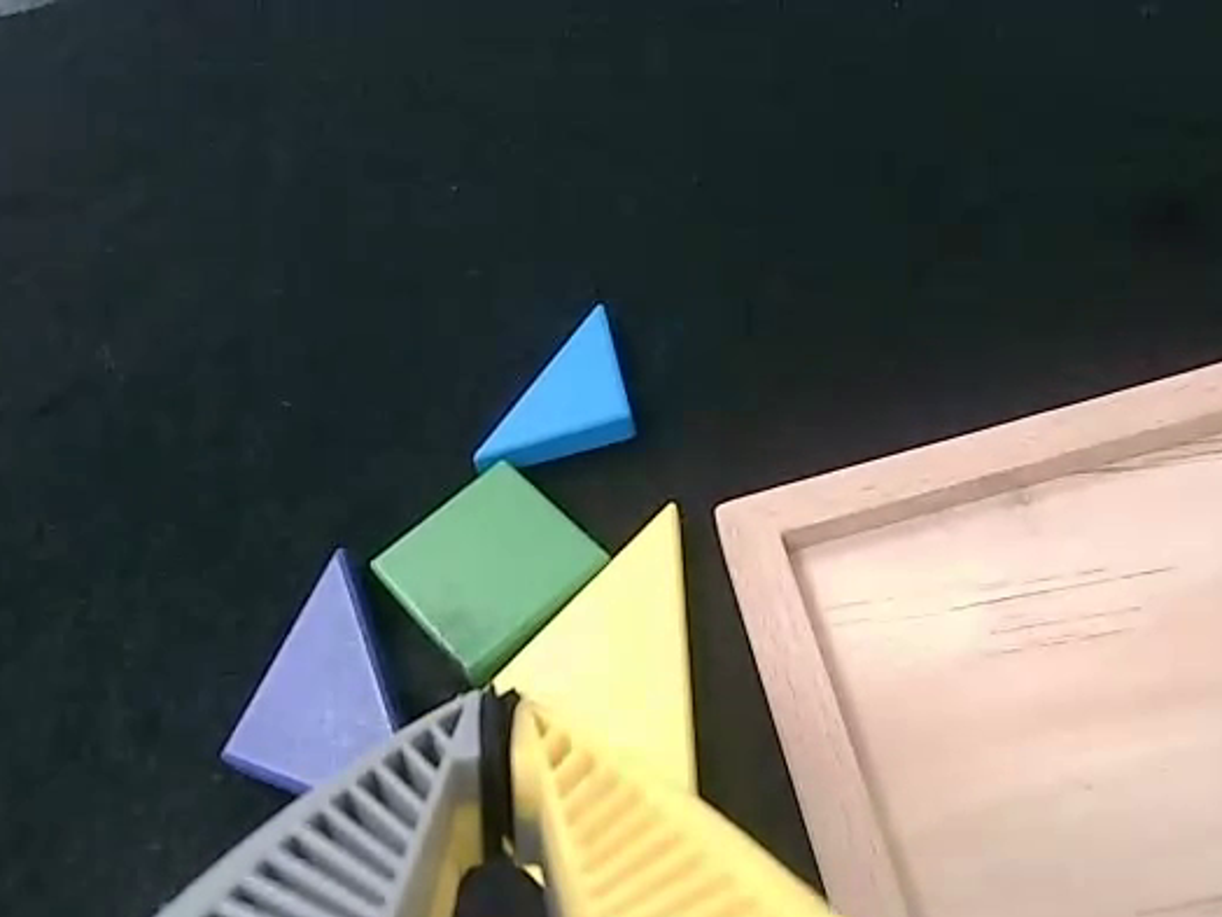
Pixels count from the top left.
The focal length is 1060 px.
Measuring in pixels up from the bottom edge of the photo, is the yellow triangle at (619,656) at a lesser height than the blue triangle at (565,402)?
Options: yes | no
yes
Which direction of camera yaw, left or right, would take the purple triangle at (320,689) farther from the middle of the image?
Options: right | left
right
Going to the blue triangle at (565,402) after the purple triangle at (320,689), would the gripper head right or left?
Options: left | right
right
